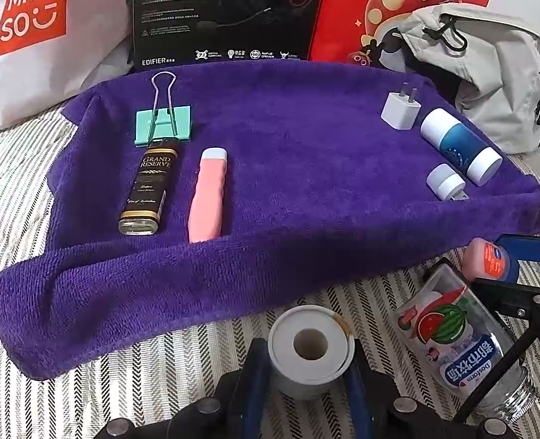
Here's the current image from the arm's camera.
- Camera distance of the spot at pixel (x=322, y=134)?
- 23.3 cm
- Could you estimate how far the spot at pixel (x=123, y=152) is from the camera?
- 19.6 cm
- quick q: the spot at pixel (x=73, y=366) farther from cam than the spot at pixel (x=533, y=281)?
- nope
